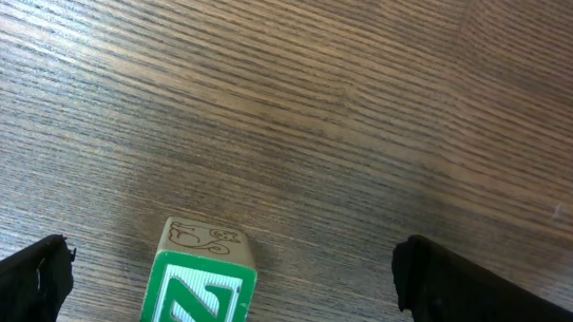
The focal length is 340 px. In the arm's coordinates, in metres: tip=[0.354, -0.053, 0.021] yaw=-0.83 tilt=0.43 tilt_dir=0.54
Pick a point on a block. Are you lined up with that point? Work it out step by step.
Block: at (204, 273)
Spot straight below the gripper: (234, 243)
Gap right in the image ~ -0.009 m
Gap up in the image ~ -0.007 m
Image right, in the arm's axes = (cos(yaw), sin(yaw)) = (cos(-0.83), sin(-0.83)) = (0.675, -0.738)
Image up, in the arm's axes = (-sin(yaw), cos(yaw)) = (0.738, 0.675)
Move = gap right * image right + gap up * image up = -0.009 * (0.675, -0.738) + (-0.007) * (0.738, 0.675) = (-0.011, 0.002) m
Goal = tip + move = (0.354, -0.053) + (-0.011, 0.002) = (0.343, -0.051) m
Length of the move = sqrt((-0.011)**2 + 0.002**2) = 0.011 m
Lined up (within 0.02 m)? 0.011 < 0.02, so yes
